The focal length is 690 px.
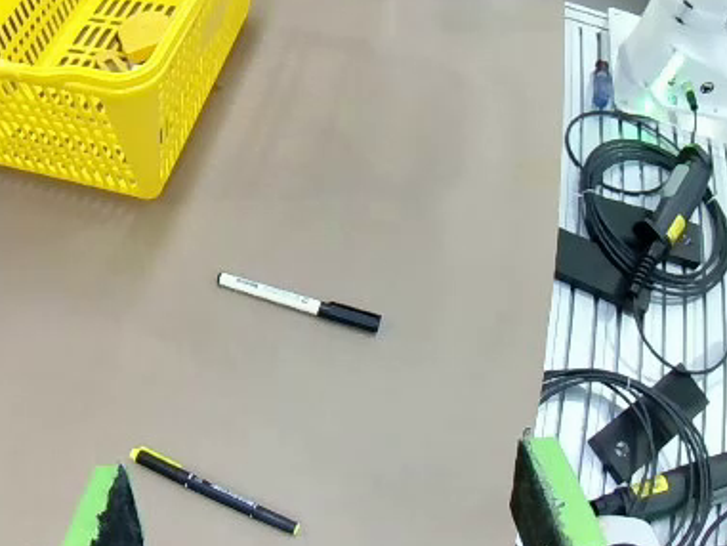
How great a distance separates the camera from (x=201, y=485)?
0.47 meters

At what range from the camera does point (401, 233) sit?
0.60 metres

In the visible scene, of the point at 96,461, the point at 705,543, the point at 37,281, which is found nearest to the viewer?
the point at 96,461

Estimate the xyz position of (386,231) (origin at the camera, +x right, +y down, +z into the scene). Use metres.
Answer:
(0.020, -0.036, 0.603)

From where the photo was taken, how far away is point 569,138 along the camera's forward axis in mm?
885

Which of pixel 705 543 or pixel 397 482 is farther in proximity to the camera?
pixel 705 543

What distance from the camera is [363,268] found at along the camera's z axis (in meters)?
0.58

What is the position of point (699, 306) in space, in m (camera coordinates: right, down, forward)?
(0.411, 0.041, 0.777)

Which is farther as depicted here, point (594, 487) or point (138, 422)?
point (594, 487)

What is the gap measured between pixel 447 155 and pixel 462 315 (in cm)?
16.9

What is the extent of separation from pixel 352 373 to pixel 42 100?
31.1cm

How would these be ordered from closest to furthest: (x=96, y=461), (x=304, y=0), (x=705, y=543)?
(x=96, y=461), (x=705, y=543), (x=304, y=0)

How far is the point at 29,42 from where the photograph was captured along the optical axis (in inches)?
24.41

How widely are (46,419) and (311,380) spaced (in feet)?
0.68

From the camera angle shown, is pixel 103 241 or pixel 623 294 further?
pixel 623 294

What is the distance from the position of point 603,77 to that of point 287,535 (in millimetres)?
770

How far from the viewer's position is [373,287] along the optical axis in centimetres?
57.4

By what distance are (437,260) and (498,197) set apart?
0.10 meters

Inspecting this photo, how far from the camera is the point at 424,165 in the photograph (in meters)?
0.64

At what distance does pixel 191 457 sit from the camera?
0.49 m

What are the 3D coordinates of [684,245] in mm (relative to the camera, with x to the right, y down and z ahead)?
(400, -32, 799)

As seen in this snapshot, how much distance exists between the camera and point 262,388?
0.52 meters

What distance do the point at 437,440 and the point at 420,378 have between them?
2.00 inches
